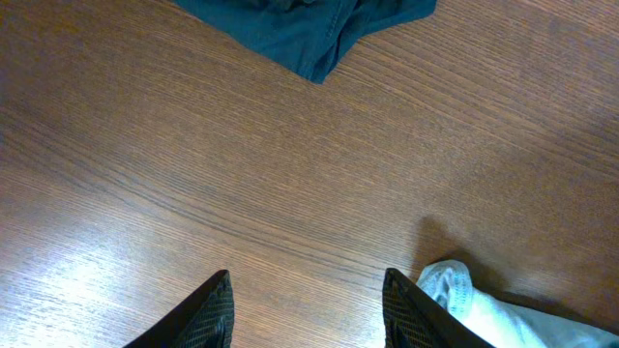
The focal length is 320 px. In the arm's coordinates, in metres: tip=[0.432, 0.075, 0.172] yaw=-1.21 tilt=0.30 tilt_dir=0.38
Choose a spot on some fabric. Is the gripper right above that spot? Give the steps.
Fabric: pixel (304, 32)
Spot straight below the gripper: (311, 181)
Error right in the picture ≈ -0.005 m
Error up in the picture ≈ 0.111 m
Picture right, in the arm's axes = (cos(yaw), sin(yaw)) = (cos(-1.21), sin(-1.21)) = (0.353, -0.936)
Picture up, in the arm's axes = (-sin(yaw), cos(yaw)) = (0.936, 0.353)
Move = error right × picture right + error up × picture up = -0.005 × (0.353, -0.936) + 0.111 × (0.936, 0.353) = (0.102, 0.044) m
New position = tip + move = (0.432, 0.075) + (0.102, 0.044) = (0.534, 0.119) m
Distance to move = √(0.102² + 0.044²) = 0.111 m
Lined up (within 0.02 m)? 0.111 ≥ 0.02, so no
